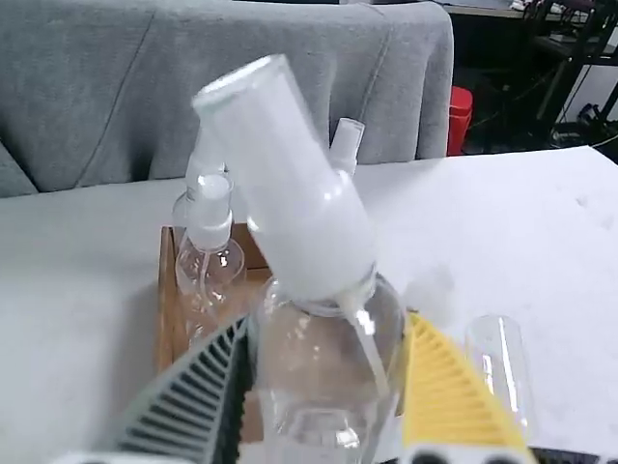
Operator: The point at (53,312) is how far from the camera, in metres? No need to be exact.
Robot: The z-distance from the camera to the point at (53,312) is 0.33 m.
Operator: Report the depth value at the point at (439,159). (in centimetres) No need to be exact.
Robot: From where the picture was taken, the point at (439,159) is about 55 cm away.
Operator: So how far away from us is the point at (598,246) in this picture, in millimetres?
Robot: In this image, the depth of the point at (598,246) is roughly 436 mm.
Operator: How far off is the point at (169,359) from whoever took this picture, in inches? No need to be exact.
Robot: Relative to the camera, the point at (169,359) sits at a depth of 11 in.
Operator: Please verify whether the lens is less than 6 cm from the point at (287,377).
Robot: No
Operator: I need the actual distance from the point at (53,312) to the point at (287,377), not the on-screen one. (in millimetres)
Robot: The point at (53,312) and the point at (287,377) are 295 mm apart.
